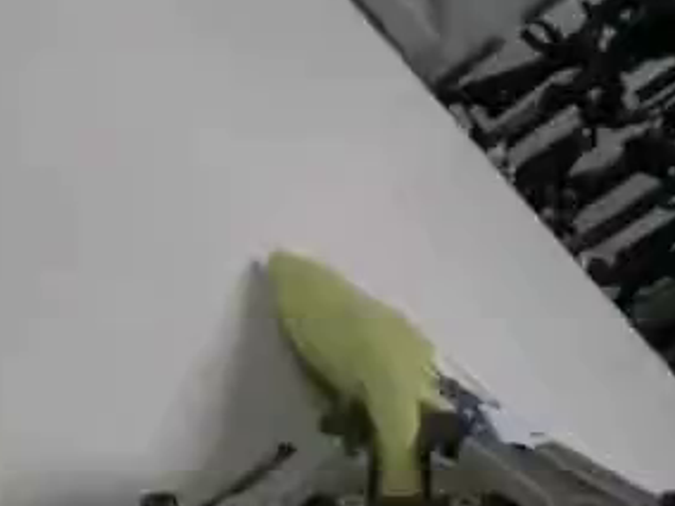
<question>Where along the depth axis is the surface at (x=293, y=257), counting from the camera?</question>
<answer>10.9 inches</answer>
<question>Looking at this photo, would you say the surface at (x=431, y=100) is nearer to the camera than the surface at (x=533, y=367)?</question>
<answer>no</answer>
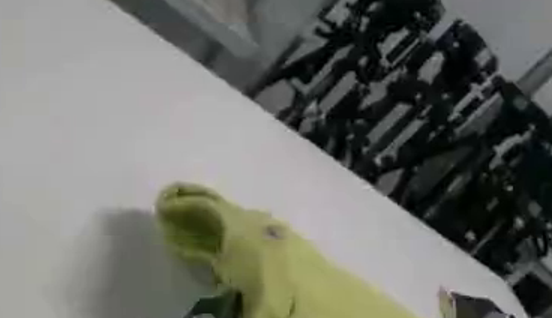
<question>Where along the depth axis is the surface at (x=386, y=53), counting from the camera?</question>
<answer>44.5 inches</answer>
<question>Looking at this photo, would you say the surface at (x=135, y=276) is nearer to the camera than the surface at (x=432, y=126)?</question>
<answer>yes</answer>
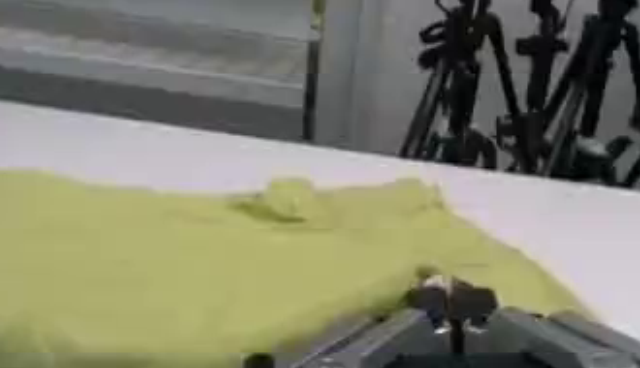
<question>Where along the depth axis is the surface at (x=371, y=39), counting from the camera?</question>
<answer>63.2 inches</answer>
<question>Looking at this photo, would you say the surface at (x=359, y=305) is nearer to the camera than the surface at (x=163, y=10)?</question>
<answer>yes</answer>
